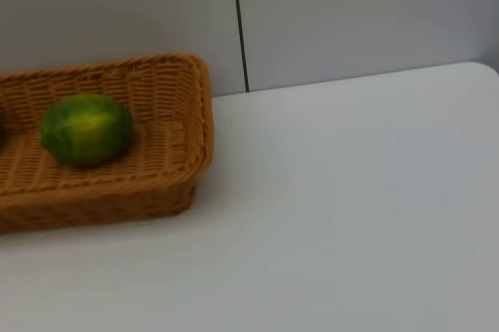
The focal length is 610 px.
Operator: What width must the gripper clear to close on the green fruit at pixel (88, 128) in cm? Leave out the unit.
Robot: 8.2
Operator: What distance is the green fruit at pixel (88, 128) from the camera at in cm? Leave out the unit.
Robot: 54.7
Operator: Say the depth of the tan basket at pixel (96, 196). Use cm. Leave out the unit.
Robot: 48.6
